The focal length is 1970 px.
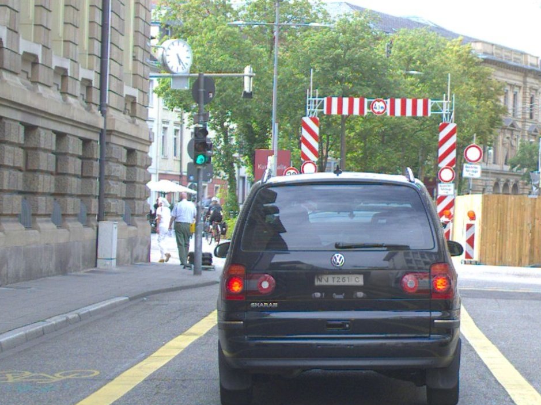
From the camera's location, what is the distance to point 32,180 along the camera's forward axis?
107 feet

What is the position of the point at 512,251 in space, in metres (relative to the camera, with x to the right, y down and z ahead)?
(6.81, 1.37, 55.44)

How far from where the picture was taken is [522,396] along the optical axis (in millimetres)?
15892

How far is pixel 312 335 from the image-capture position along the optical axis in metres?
13.4

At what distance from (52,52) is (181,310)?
756cm

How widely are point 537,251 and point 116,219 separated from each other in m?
16.8

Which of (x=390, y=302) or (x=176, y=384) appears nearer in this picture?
(x=390, y=302)

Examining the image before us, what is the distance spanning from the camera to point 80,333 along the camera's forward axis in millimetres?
23178

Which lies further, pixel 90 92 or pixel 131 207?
pixel 131 207

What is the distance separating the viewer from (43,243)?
33.5 meters

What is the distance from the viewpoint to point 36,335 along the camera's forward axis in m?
21.7

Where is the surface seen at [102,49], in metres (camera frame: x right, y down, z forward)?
(-3.52, -3.21, 41.62)

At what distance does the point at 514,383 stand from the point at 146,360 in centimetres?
417

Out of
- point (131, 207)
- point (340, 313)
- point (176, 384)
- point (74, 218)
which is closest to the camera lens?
point (340, 313)

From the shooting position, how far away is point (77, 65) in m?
36.9

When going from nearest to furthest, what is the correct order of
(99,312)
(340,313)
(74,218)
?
(340,313) → (99,312) → (74,218)

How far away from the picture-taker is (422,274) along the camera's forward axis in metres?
13.5

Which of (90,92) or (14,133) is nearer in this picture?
(14,133)

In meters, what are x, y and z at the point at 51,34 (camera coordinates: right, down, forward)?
(-3.88, -2.97, 35.14)

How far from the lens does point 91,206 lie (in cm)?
3879

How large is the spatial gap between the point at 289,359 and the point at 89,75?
25.5 metres

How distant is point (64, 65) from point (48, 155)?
1826mm

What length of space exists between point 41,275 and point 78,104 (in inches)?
177
